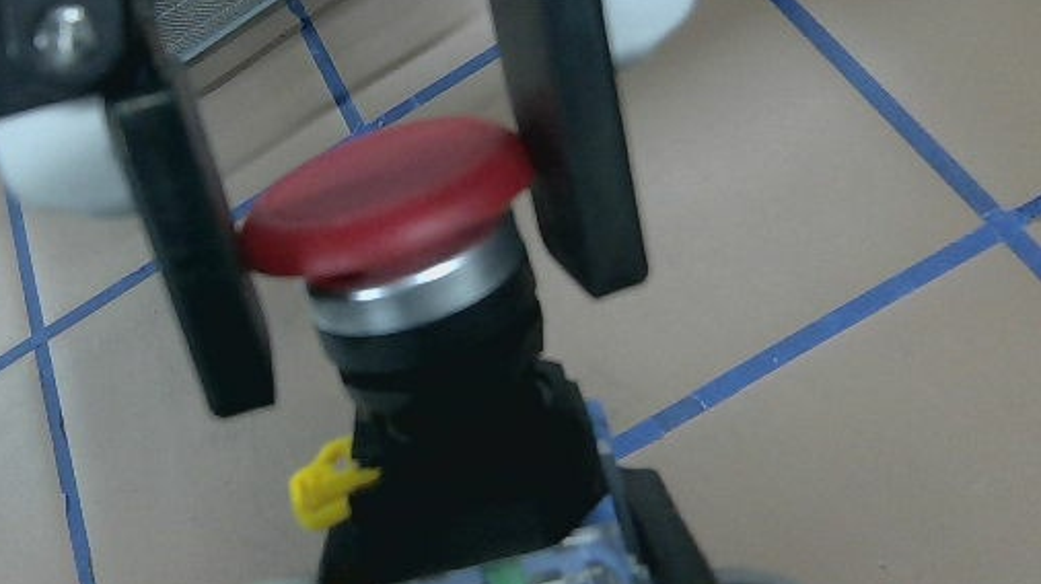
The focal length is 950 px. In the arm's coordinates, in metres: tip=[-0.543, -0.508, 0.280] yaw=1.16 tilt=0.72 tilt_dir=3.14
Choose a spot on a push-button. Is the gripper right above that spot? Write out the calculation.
Push-button: at (385, 196)
Where the gripper would land: (497, 530)
Gap right in the image ≈ 0.009 m, ignoring height (the point only appears left of the landing spot because of the viewpoint)
Gap up in the image ≈ 0.026 m
Image right, in the arm's axes = (cos(yaw), sin(yaw)) = (cos(1.16), sin(1.16)) = (0.399, 0.917)
Image up, in the arm's axes = (-sin(yaw), cos(yaw)) = (-0.917, 0.399)
Move = gap right × image right + gap up × image up = 0.009 × (0.399, 0.917) + 0.026 × (-0.917, 0.399) = (-0.020, 0.019) m
Goal = tip + move = (-0.543, -0.508) + (-0.020, 0.019) = (-0.563, -0.489) m
Distance to move = √((-0.020)² + 0.019²) = 0.028 m
Lined up (within 0.02 m)? 0.028 ≥ 0.02, so no
